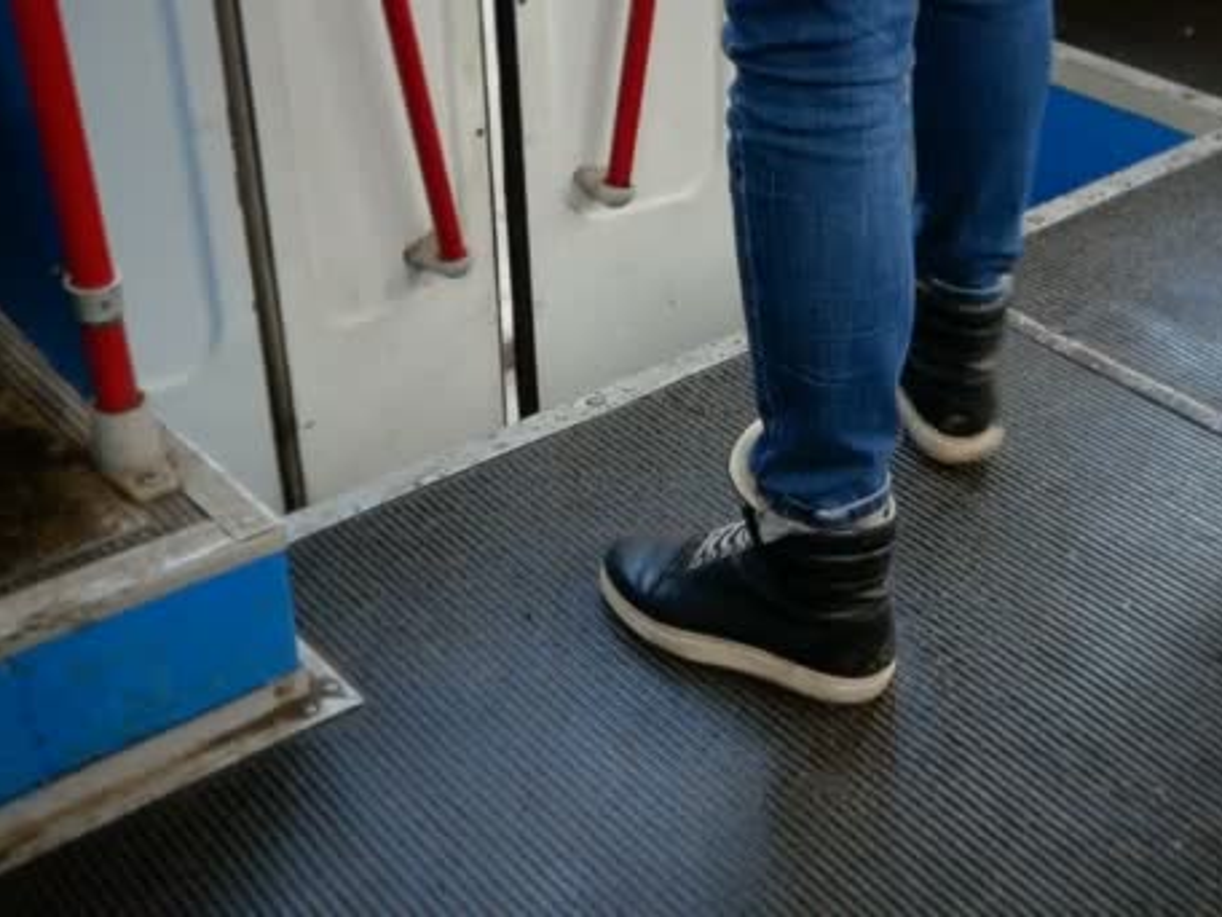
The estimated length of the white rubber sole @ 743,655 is 0.9ft.
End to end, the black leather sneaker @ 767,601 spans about 0.8ft.
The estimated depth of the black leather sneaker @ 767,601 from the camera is 7.5ft.
